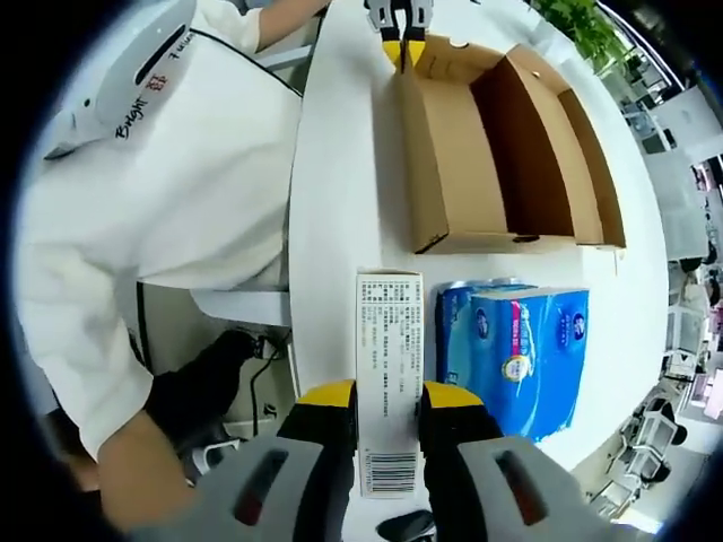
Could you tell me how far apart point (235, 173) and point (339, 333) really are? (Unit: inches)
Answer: 8.1
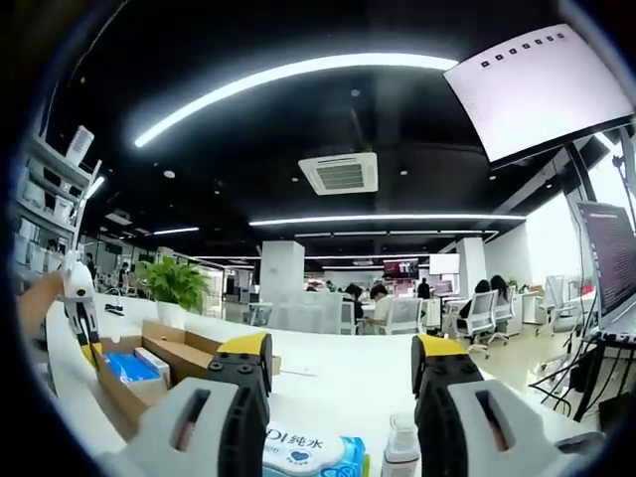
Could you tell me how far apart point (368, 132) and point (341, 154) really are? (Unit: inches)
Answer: 16.6
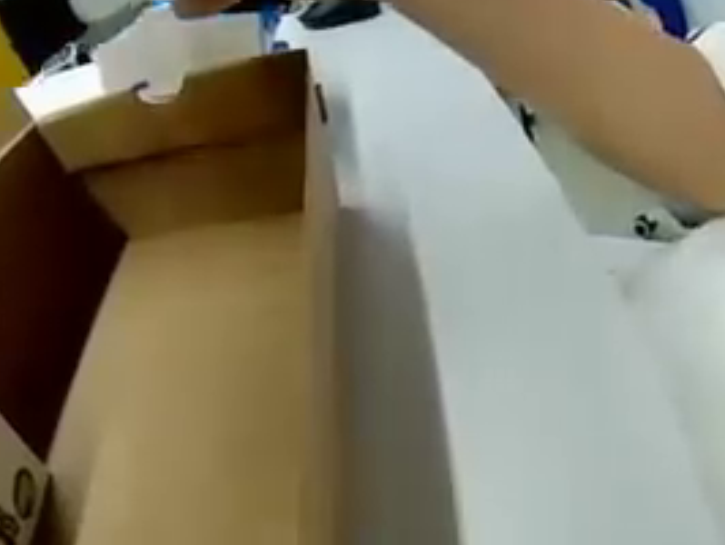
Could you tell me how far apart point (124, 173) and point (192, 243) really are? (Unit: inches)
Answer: 2.2
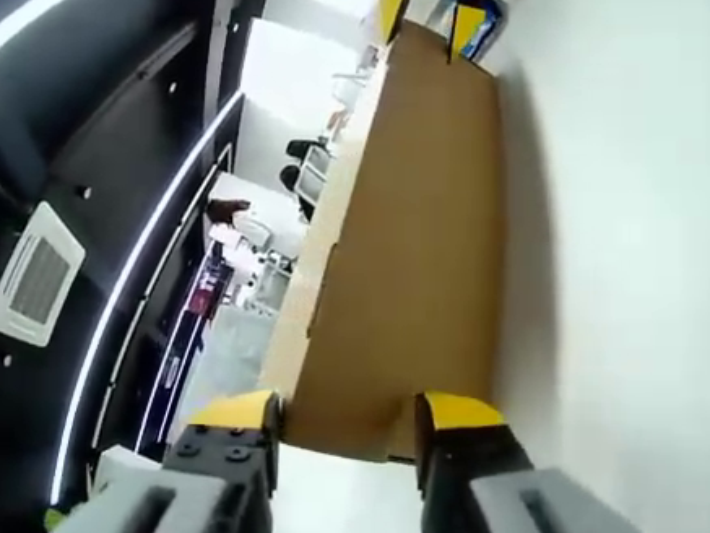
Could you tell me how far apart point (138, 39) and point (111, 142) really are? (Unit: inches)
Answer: 39.9
